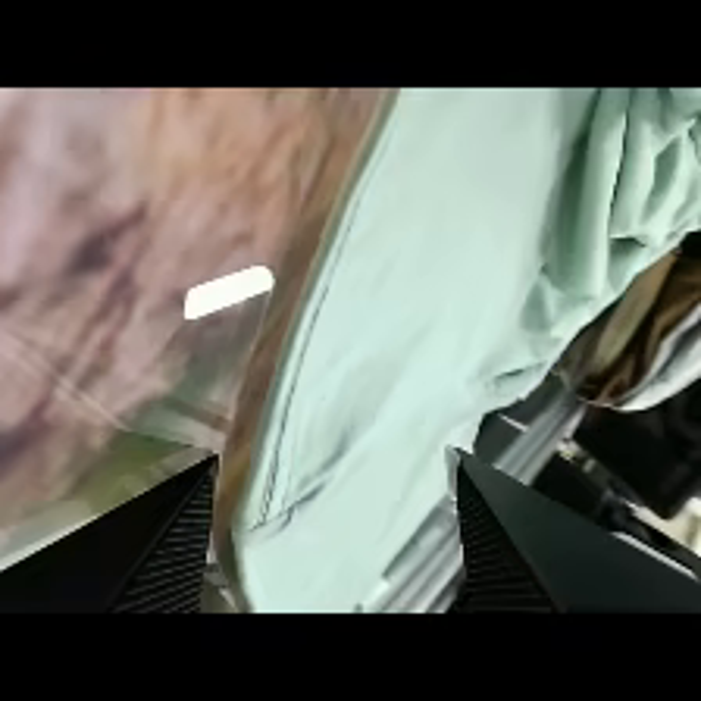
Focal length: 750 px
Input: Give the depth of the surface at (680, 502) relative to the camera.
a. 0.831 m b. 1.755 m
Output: b
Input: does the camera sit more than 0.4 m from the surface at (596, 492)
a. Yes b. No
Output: a
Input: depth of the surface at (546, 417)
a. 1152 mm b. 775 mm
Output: b
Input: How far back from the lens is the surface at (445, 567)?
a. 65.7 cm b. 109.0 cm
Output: a
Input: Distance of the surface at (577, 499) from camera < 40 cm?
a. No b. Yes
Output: a
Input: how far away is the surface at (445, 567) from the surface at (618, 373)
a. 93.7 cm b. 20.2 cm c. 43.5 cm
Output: c
